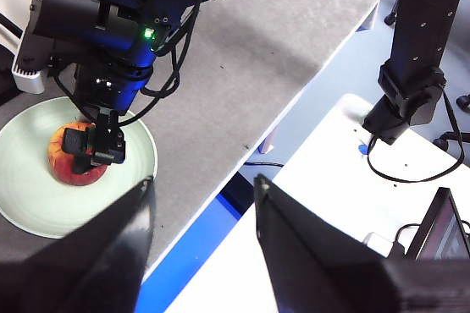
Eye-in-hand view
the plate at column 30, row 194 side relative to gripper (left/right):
Left.
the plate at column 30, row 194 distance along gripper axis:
29cm.
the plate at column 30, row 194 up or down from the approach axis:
Down.
